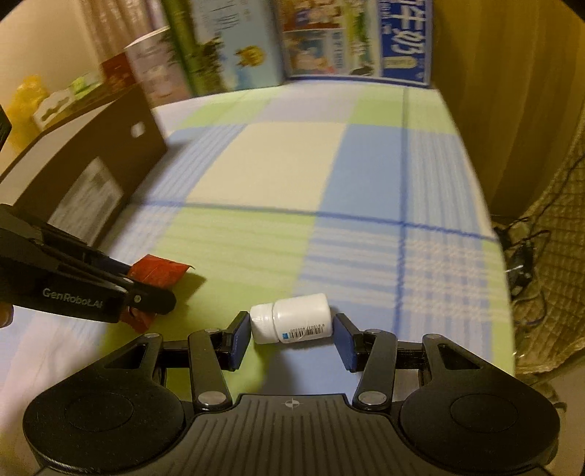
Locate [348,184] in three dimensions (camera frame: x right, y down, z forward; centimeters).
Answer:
(5.6, -6.6, 25.5)

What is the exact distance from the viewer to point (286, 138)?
1.063 feet

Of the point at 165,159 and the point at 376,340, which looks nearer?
the point at 376,340

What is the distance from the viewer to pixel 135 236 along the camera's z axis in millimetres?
263

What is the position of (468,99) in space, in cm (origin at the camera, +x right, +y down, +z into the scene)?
(40.1, -34.3, 44.4)

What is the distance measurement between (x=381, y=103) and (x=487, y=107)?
1.113 ft

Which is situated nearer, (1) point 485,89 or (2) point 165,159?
(2) point 165,159

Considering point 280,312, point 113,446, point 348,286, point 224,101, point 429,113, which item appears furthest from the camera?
point 224,101

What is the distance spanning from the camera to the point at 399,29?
1.034ft

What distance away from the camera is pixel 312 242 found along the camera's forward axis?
0.722 ft

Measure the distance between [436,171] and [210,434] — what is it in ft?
0.958

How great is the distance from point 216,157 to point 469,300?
0.314 metres

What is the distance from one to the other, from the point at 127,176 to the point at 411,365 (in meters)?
0.353

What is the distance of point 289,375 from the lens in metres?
0.159

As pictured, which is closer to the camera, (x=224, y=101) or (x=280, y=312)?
(x=280, y=312)

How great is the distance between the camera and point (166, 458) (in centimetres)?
3.6

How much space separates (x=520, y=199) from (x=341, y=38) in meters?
0.665

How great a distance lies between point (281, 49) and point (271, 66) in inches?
1.81

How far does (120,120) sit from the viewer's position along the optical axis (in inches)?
10.24

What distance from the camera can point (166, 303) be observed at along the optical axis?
17.3 cm

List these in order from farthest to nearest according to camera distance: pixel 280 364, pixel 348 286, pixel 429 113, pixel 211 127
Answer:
pixel 211 127 > pixel 429 113 > pixel 348 286 > pixel 280 364

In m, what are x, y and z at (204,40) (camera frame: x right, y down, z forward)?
(-0.163, -0.403, 0.386)

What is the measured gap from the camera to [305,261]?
21.0 centimetres
